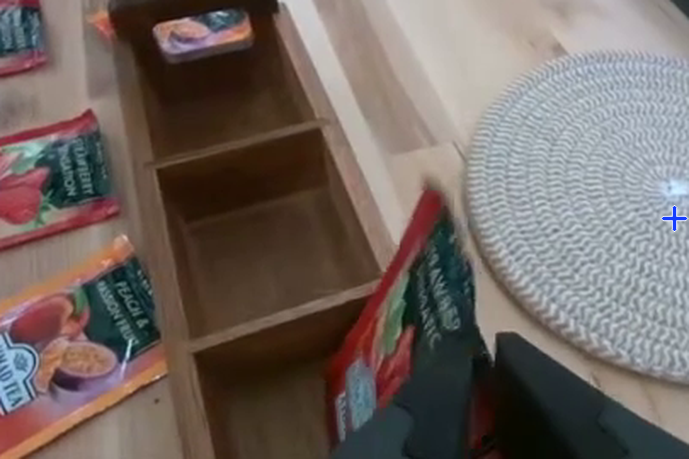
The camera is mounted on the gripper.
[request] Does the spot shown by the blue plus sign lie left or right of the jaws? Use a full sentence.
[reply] Relative to the gripper, the spot shown by the blue plus sign is on the right.
